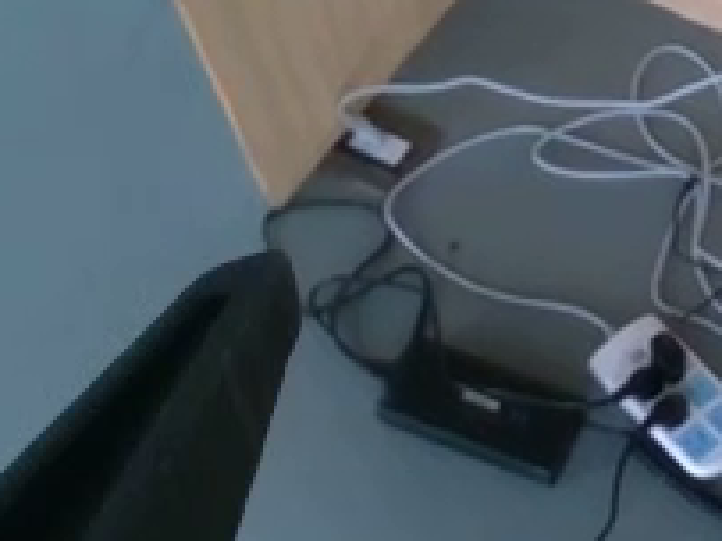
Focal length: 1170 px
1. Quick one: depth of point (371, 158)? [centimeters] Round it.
126 centimeters
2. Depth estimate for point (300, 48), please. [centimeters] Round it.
117 centimeters
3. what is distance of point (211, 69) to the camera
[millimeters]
1099 millimeters
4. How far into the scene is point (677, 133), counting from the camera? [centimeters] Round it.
121 centimeters
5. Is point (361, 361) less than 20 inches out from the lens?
nope
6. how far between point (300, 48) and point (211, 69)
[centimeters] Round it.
11 centimeters
